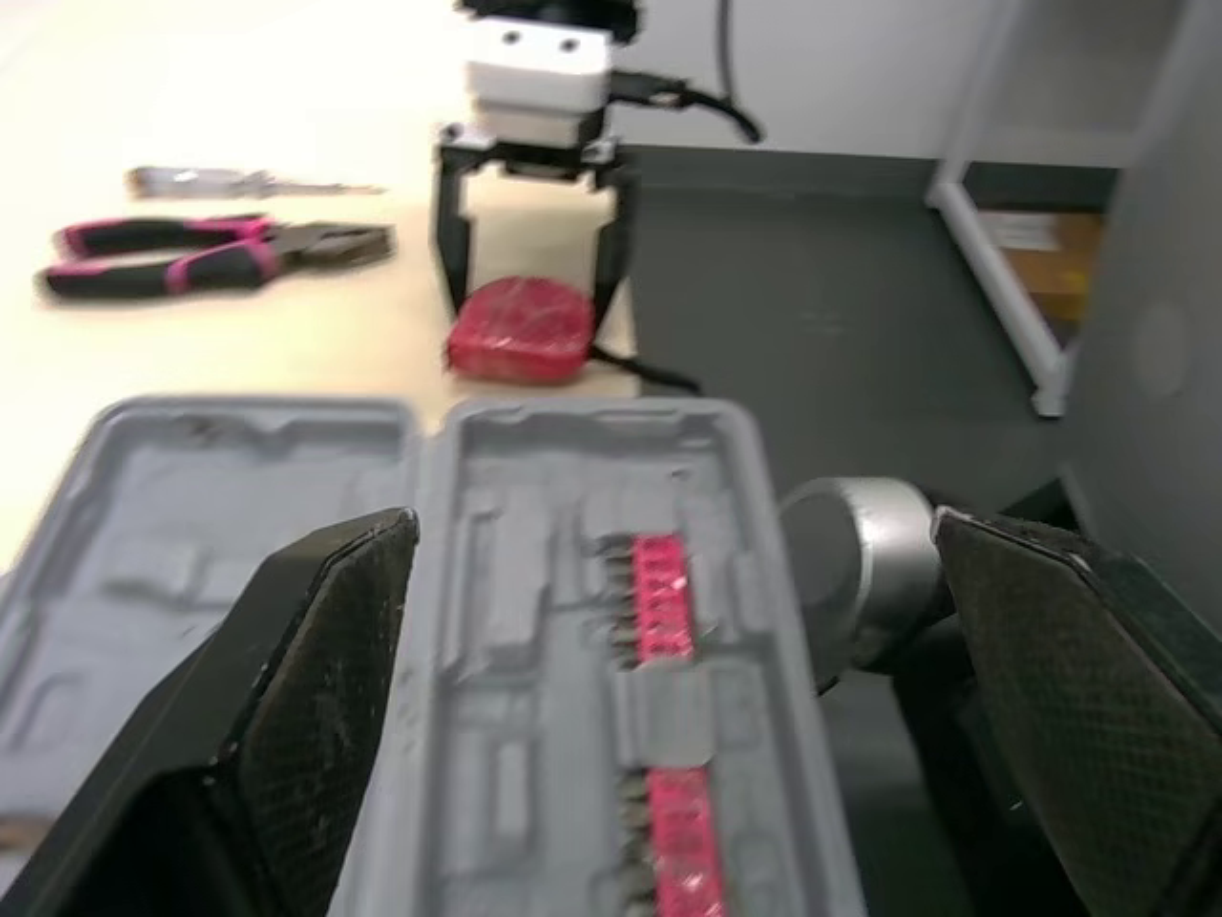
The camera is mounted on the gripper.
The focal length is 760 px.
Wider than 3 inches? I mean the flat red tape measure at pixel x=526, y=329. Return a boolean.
False
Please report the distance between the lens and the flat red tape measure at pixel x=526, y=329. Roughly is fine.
Approximately 32 centimeters.
